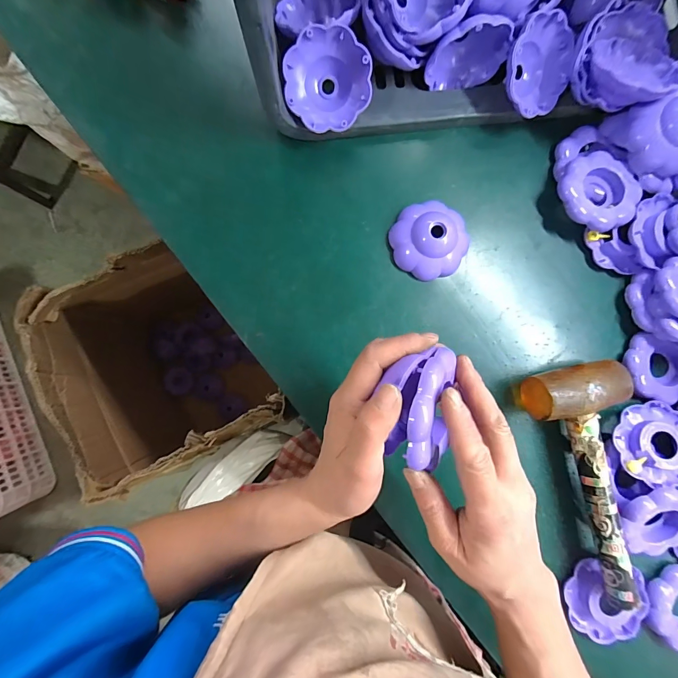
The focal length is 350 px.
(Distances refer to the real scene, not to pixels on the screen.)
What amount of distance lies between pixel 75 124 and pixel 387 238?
360 mm

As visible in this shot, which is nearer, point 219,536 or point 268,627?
point 268,627

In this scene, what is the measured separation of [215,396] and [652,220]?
3.422 ft

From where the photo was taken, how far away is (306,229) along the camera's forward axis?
15.35 inches

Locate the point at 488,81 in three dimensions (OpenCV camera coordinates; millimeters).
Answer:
(167, -288, 394)

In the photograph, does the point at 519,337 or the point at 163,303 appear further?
the point at 163,303

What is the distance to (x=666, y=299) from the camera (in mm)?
361

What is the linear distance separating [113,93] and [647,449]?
26.40 inches

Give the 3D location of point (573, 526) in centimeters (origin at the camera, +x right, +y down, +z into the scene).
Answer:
(25.8, 20.6, 38.8)

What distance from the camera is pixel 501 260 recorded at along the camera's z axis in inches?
15.65

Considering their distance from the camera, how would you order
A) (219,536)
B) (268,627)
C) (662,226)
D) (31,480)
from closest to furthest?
(268,627)
(219,536)
(662,226)
(31,480)

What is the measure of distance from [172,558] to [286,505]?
9.9 cm

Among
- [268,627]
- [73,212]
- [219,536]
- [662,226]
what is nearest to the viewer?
[268,627]

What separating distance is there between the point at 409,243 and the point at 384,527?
1.004 feet

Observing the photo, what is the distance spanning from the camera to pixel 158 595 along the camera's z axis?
0.851 ft

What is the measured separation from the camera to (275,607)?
0.228 meters

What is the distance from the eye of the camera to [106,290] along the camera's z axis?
0.715 metres

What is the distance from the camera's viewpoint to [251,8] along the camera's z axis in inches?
9.55

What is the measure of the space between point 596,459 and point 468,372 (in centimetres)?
21.5

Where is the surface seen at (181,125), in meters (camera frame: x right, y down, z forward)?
(-0.175, -0.237, 0.392)

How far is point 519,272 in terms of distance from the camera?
39.4 centimetres

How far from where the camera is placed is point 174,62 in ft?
1.291
